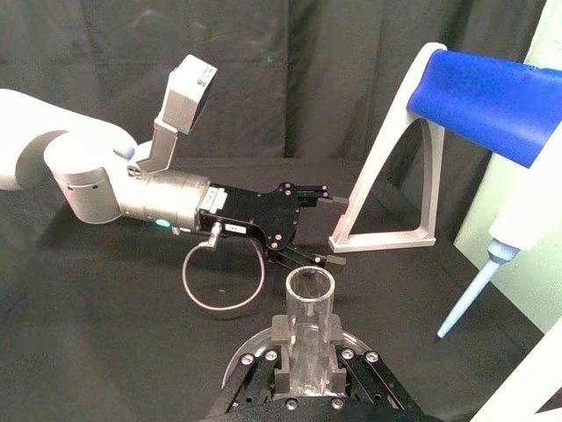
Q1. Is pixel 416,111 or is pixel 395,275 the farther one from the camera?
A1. Pixel 395,275

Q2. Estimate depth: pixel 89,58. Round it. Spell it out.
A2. Sixty-six centimetres

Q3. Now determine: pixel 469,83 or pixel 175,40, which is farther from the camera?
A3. Pixel 175,40

